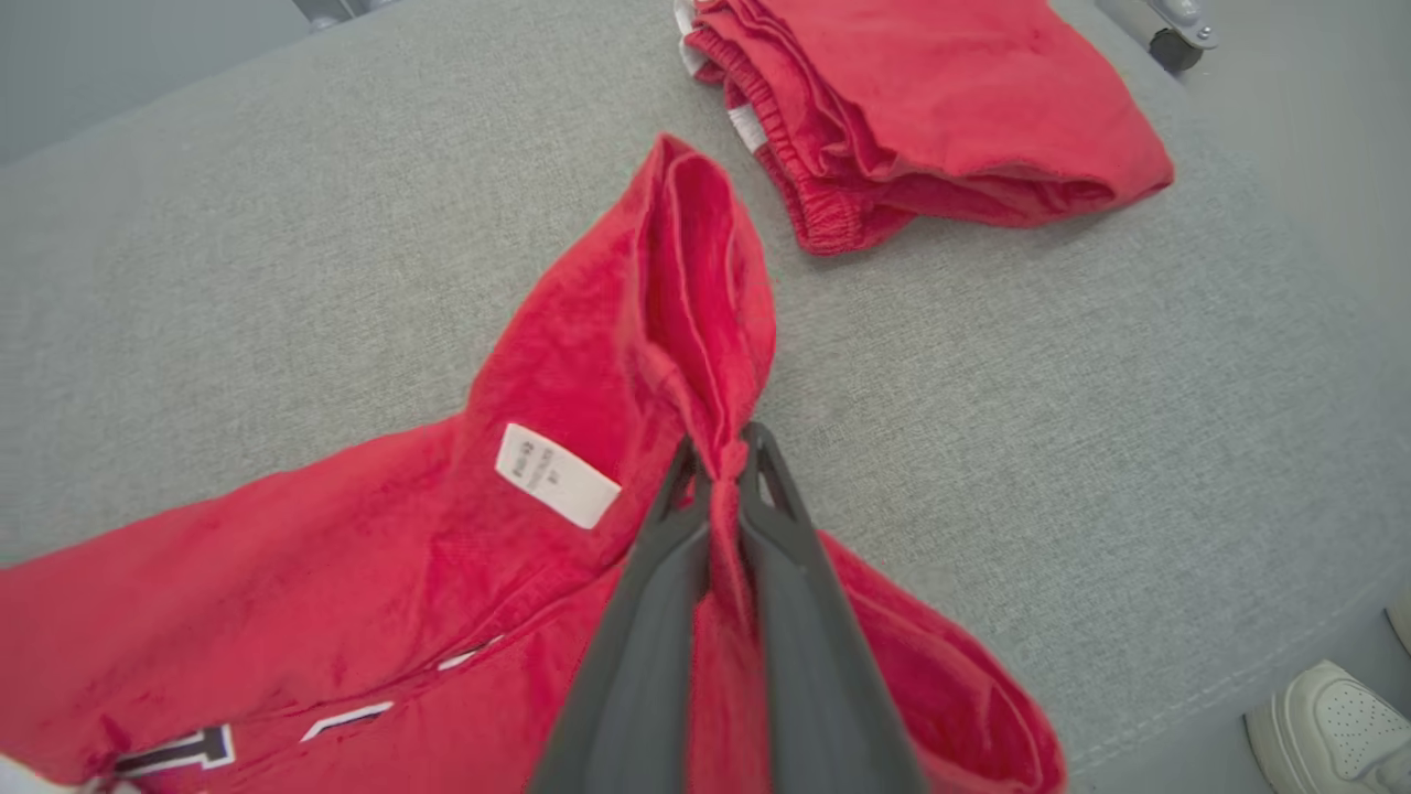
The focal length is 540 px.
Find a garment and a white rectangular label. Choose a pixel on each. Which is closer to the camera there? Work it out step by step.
Garment: pixel (943, 108), depth ≈ 17.5 cm
White rectangular label: pixel (536, 464), depth ≈ 14.6 cm
Comparison: 14.6 < 17.5
Answer: white rectangular label
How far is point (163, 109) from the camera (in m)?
0.296
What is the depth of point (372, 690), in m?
0.159
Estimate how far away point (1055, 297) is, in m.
0.202
